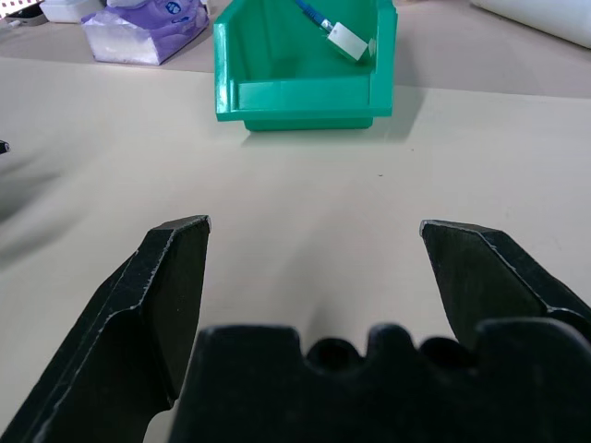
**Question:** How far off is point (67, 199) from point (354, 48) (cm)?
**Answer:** 25.1 centimeters

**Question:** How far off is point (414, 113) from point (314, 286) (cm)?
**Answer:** 16.9 centimeters

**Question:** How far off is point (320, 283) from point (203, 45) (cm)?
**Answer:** 38.2 centimeters

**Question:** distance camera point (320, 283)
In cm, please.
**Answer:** 17.2 centimeters

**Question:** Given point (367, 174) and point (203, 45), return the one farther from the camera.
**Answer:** point (203, 45)

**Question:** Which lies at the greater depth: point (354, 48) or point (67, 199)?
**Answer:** point (354, 48)

